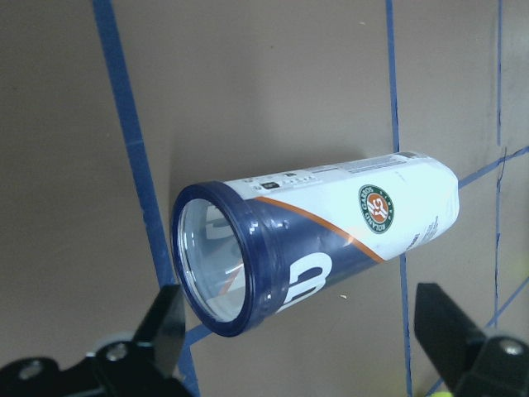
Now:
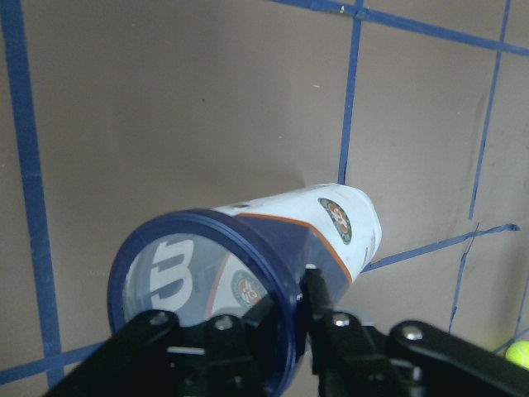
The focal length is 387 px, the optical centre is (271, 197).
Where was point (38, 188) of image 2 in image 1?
[143, 157]
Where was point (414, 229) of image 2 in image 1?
[457, 160]
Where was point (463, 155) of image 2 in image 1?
[486, 82]
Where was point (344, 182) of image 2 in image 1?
[397, 119]
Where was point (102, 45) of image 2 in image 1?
out of view
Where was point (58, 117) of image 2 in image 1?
[150, 78]
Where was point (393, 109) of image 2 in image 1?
[426, 41]
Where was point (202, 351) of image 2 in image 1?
on the gripper
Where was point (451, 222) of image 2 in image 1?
[485, 149]
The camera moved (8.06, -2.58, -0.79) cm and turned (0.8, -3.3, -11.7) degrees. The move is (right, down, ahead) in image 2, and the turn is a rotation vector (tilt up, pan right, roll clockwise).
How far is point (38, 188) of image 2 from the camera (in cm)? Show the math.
In image 1: (143, 157)
Lens distortion: small
Corrected for the turn = (143, 157) rotated by (-0.8, 3.3, 11.7) degrees = (177, 141)
Disparity in x = 177 - 38 = 139 px
Pixels from centre = 177 - 271 = -94 px
Depth = (focal length · move right - pixels from centre · move ahead) / disparity = (387 · 8.06 - (-94) · (-0.79)) / 139 = (3119.22 - 74.26) / 139 = 3044.96 / 139 = 21.9 cm
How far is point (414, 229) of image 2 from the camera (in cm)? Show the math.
In image 1: (457, 160)
Lens distortion: small
Corrected for the turn = (457, 160) rotated by (-0.8, 3.3, 11.7) degrees = (488, 206)
Disparity in x = 488 - 414 = 74 px
Pixels from centre = 488 - 271 = 217 px
Depth = (focal length · move right - pixels from centre · move ahead) / disparity = (387 · 8.06 - 217 · (-0.79)) / 74 = (3119.22 - (-171.43)) / 74 = 3290.65 / 74 = 44.5 cm
